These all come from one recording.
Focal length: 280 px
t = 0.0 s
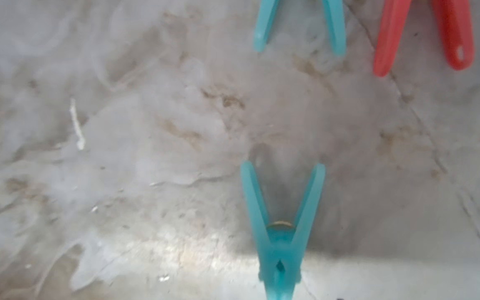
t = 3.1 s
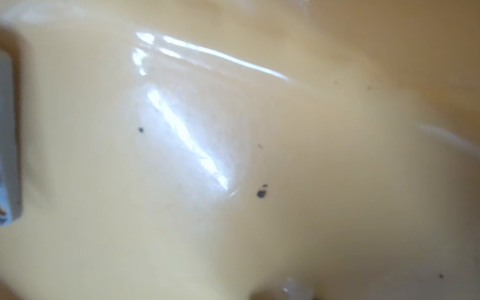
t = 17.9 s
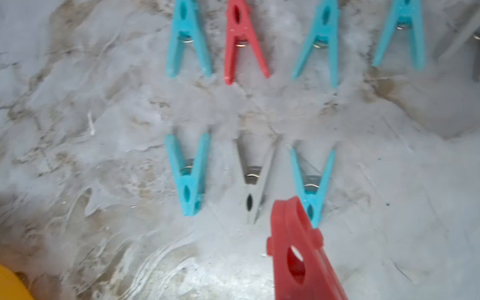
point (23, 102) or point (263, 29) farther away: point (23, 102)
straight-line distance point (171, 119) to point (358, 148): 135 mm
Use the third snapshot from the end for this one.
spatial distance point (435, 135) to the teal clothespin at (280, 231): 68 mm
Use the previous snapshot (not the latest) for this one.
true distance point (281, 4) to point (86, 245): 95 mm
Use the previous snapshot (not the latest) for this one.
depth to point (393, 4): 63 mm
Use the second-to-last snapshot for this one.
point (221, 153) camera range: 82 mm
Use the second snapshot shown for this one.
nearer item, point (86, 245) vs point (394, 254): point (394, 254)
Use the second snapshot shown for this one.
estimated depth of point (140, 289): 105 mm
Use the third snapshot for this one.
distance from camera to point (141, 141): 225 mm
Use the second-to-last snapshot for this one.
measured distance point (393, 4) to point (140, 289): 114 mm
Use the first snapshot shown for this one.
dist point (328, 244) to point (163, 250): 69 mm
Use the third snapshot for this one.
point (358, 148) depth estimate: 181 mm
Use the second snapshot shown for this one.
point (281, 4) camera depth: 69 mm
